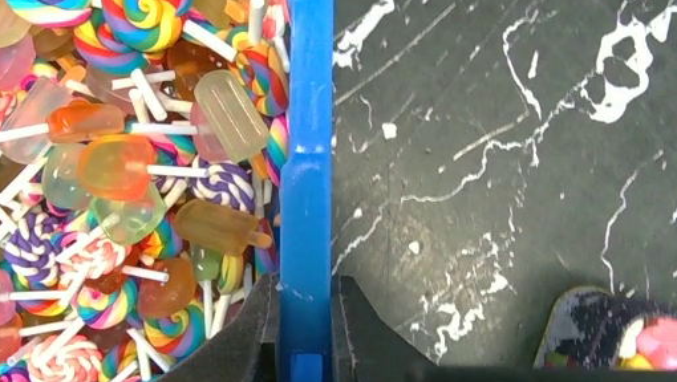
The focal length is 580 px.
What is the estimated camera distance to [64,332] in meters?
0.19

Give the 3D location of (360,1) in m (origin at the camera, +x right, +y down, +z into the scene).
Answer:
(0.009, -0.078, 0.240)

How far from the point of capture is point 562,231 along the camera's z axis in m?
0.24

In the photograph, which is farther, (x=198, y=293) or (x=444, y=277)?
(x=444, y=277)

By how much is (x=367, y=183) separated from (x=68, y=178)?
11.3 cm

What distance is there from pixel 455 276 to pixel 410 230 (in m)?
0.03

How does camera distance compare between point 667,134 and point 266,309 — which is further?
point 667,134

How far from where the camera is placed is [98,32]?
0.540ft

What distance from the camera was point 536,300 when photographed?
0.772 ft

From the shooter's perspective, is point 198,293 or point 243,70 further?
point 198,293

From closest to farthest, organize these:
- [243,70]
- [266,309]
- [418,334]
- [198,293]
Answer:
[266,309] < [243,70] < [198,293] < [418,334]

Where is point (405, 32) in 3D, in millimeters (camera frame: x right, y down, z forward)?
(27, -65, 240)

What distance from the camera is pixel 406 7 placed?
240 mm

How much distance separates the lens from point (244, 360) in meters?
0.09

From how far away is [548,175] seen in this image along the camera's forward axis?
0.24 m

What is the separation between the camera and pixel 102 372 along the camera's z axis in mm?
196

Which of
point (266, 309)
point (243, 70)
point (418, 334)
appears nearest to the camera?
point (266, 309)

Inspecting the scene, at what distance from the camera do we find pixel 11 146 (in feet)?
0.56

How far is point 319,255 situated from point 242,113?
0.217 ft

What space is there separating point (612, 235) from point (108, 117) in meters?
0.20

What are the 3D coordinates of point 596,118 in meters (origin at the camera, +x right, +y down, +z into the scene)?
(0.105, -0.029, 0.239)

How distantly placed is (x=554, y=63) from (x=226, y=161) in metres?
0.14
